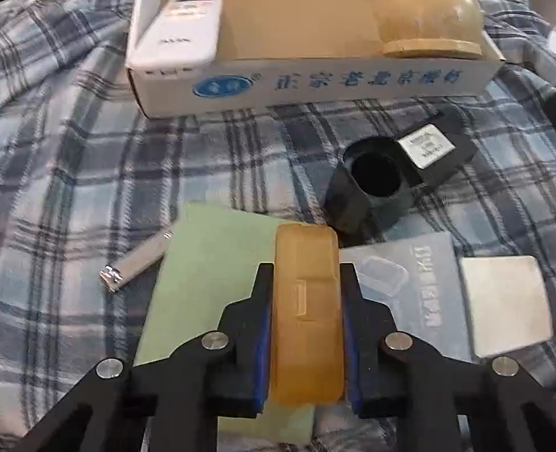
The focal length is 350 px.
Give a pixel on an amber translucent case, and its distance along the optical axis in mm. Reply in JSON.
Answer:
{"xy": [306, 311], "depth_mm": 96}

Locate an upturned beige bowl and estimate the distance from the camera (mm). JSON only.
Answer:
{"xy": [431, 21], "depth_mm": 164}

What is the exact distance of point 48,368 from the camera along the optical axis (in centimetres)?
11.9

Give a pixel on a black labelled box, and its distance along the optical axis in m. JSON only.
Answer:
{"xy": [431, 152], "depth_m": 0.169}

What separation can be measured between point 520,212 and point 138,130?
0.231m

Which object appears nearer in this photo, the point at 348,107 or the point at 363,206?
the point at 363,206

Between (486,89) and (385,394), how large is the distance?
0.831 ft

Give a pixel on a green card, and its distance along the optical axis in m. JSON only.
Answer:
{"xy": [208, 271], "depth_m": 0.147}

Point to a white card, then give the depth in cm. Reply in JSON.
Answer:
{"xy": [505, 305], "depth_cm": 12.8}

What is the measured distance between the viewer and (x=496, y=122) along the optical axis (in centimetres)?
20.6

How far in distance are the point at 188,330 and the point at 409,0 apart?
21.2cm

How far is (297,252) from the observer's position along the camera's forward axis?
0.350ft

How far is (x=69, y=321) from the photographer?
5.22 inches

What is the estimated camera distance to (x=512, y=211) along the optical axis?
0.176 m

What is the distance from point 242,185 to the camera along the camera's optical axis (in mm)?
168

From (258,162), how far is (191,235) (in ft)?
0.165

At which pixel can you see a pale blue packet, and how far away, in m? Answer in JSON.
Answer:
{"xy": [409, 288], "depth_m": 0.126}

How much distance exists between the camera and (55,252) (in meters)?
0.146

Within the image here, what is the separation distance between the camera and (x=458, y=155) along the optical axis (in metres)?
0.169

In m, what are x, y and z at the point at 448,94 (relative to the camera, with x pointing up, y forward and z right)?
(0.090, 0.212, 0.120)

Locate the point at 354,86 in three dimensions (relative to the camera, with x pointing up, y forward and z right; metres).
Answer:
(0.081, 0.189, 0.044)

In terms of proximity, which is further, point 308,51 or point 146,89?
point 308,51

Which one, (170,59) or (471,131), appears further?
(471,131)
